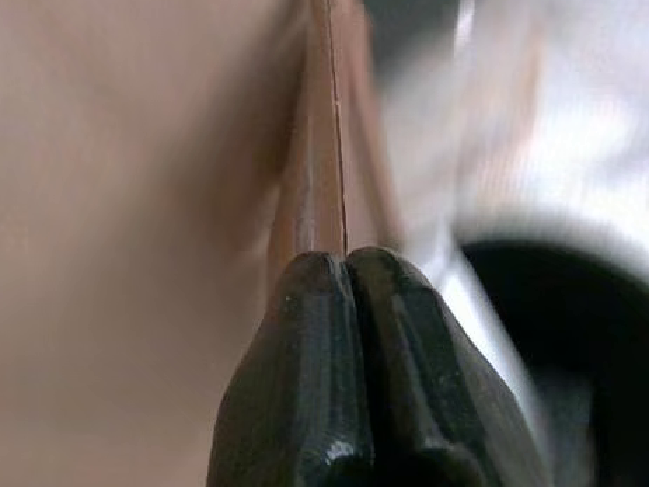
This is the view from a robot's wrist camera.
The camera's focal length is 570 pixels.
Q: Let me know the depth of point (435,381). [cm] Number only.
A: 6.3
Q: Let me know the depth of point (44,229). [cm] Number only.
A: 24.0
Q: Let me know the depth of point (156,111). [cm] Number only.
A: 24.2
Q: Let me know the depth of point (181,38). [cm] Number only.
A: 22.7
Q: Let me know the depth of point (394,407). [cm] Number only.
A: 6.2
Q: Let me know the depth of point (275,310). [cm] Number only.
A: 7.5
